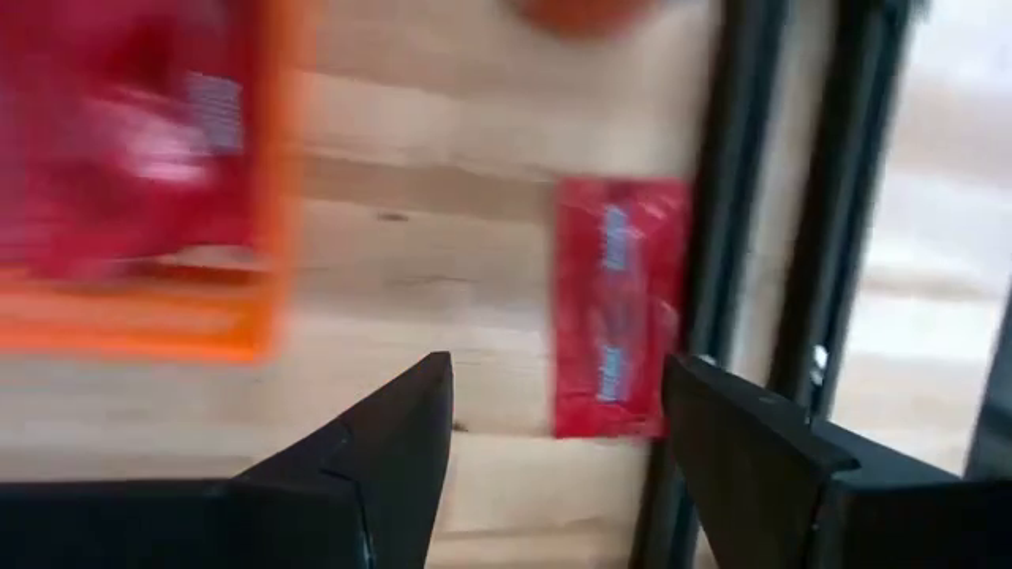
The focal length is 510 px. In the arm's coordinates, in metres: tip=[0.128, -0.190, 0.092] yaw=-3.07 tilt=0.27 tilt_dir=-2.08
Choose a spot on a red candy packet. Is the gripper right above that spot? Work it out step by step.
Red candy packet: pixel (623, 218)
Where the gripper would land: (503, 295)
Gap right in the picture ≈ 0.049 m
Gap up in the picture ≈ 0.032 m
Picture right, in the arm's axes = (cos(yaw), sin(yaw)) = (cos(-3.07), sin(-3.07)) = (-0.997, -0.072)
Picture up, in the arm's axes = (-sin(yaw), cos(yaw)) = (0.072, -0.997)
Move = gap right × picture right + gap up × picture up = 0.049 × (-0.997, -0.072) + 0.032 × (0.072, -0.997) = (-0.047, -0.035) m
New position = tip + move = (0.128, -0.190) + (-0.047, -0.035) = (0.081, -0.225) m
Distance to move = √((-0.047)² + (-0.035)²) = 0.059 m
Lined up (within 0.02 m)? 0.059 ≥ 0.02, so no
